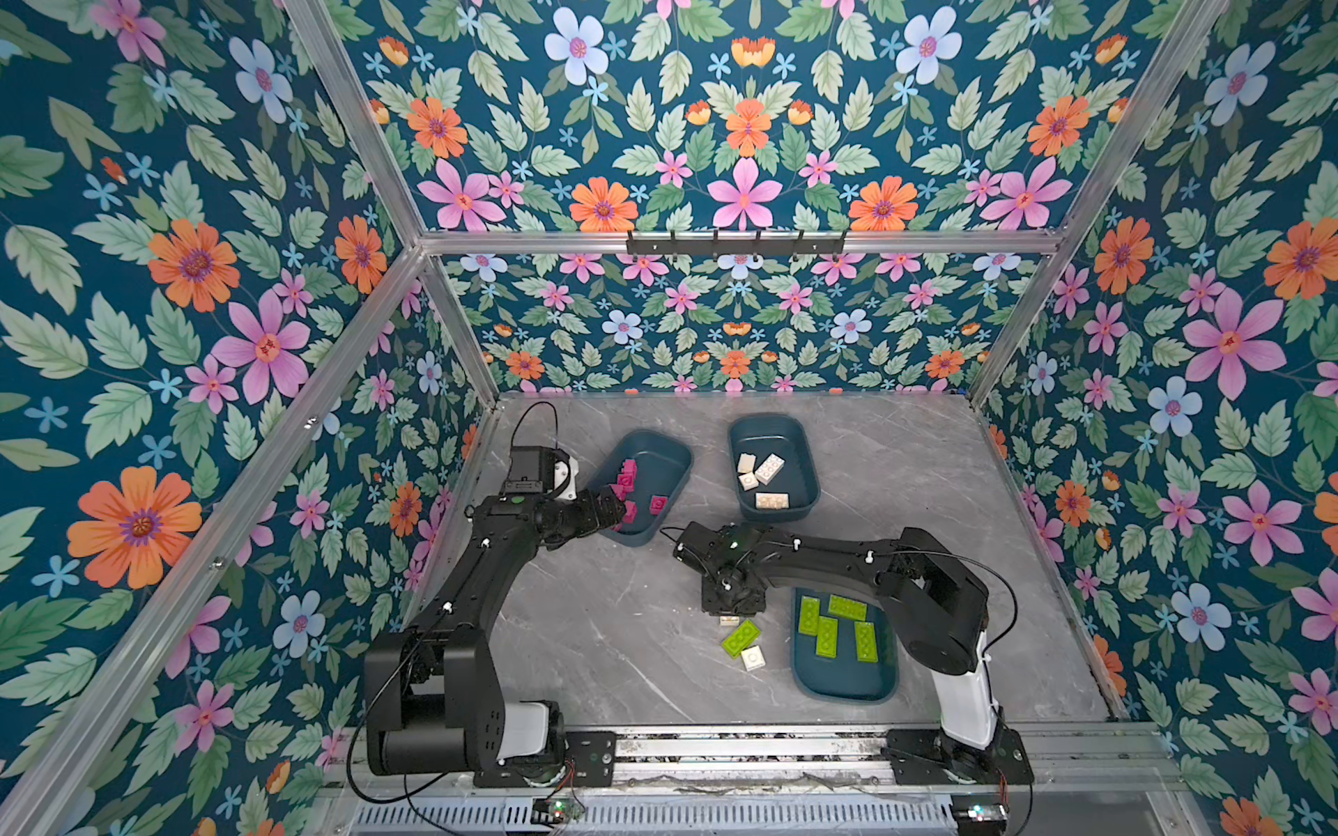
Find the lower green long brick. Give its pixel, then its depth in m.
(747, 632), 0.870 m
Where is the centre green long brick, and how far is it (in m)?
(810, 614), 0.884 m
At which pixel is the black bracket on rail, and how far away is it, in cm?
(716, 248), 93.3 cm
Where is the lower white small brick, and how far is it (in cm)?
(752, 658), 83.7 cm
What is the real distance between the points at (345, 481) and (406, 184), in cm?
51.1
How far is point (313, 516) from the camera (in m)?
0.737
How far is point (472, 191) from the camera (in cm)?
88.3
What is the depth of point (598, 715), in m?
0.795
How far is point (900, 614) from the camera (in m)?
0.482
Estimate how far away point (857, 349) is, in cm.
116.1
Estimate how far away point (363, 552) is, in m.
0.841
